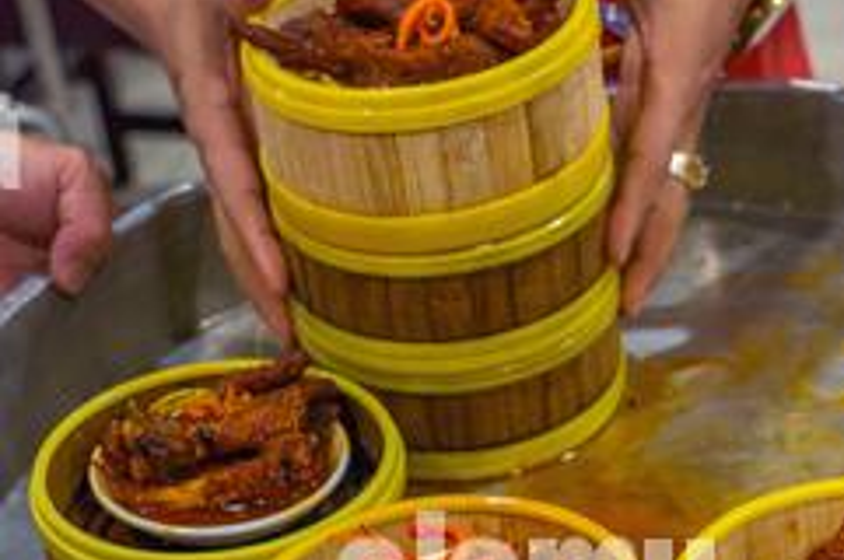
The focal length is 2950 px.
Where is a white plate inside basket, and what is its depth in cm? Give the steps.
Pixel: (229, 526)
Edges: (103, 509), (334, 491)
Apparent size = √((334 - 103)² + (509 - 491)²) = 232 px
Physical size ≈ 7.9 cm
Distance = focal length × physical size / apparent size = 2950 × 7.9 / 232 = 100.5 cm
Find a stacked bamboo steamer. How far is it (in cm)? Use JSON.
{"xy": [453, 225], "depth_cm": 102.1}
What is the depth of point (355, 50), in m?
1.025
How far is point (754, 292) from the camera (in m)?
1.168
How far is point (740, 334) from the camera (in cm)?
114.7
